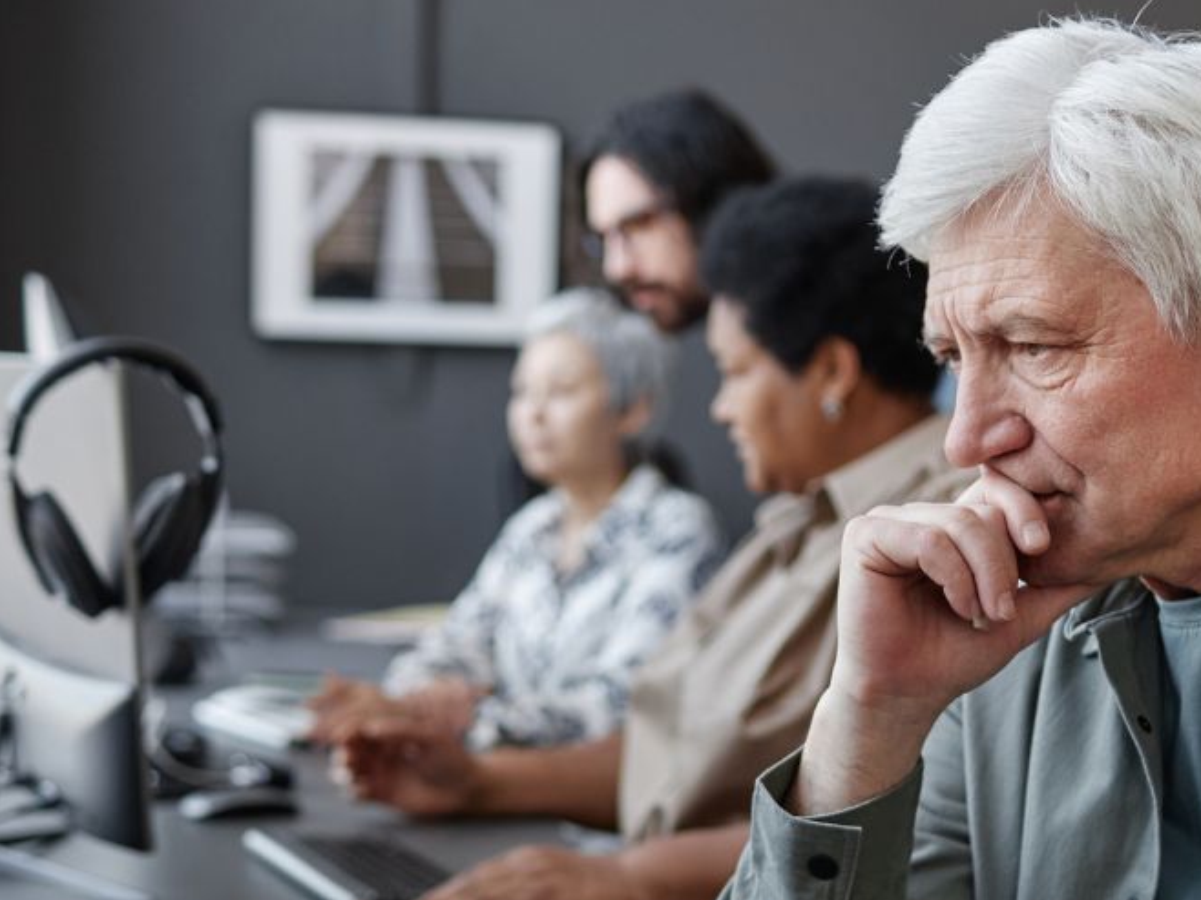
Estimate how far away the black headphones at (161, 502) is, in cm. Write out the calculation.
Opposite edges: (99, 337), (99, 618)
True span ≈ 26.7 cm
Span in pixels = 618 - 337 = 281 px
Focal length ≈ 1930 px
Distance from the camera = focal length · true span / span in pixels = 1930 · 26.7 / 281 = 183.4 cm
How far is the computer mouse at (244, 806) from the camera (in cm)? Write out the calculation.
Opposite edges: (175, 808), (296, 799)
True span ≈ 13.7 cm
Span in pixels = √((296 - 175)² + (808 - 799)²) = 121 px
Distance from the camera = focal length · true span / span in pixels = 1930 · 13.7 / 121 = 218.5 cm
